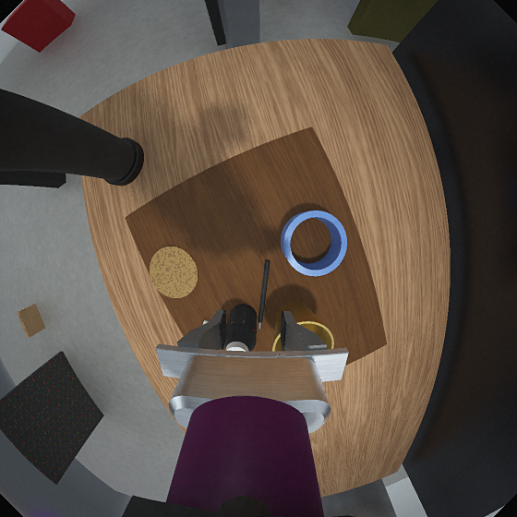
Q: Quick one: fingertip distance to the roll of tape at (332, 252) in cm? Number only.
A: 21
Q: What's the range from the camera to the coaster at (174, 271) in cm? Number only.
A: 35
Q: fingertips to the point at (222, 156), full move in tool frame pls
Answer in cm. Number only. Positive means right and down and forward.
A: [-6, -18, 20]
